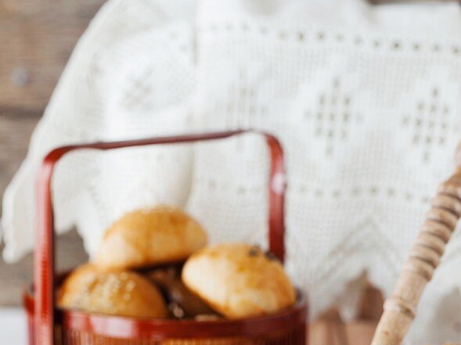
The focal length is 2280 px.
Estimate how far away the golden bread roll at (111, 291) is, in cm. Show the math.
Opposite edges: (59, 291), (167, 310)
Physical size ≈ 6.8 cm
Size in pixels = √((167 - 59)² + (310 - 291)²) = 110 px
Depth = focal length × physical size / size in pixels = 2280 × 6.8 / 110 = 140.9 cm
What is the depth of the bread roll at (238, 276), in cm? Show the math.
Opposite edges: (182, 282), (292, 283)
Physical size ≈ 6.8 cm
Size in pixels = √((292 - 182)² + (283 - 282)²) = 110 px
Depth = focal length × physical size / size in pixels = 2280 × 6.8 / 110 = 140.9 cm
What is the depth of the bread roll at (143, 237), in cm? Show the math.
Opposite edges: (92, 259), (207, 239)
Physical size ≈ 7.4 cm
Size in pixels = √((207 - 92)² + (259 - 239)²) = 117 px
Depth = focal length × physical size / size in pixels = 2280 × 7.4 / 117 = 144.2 cm
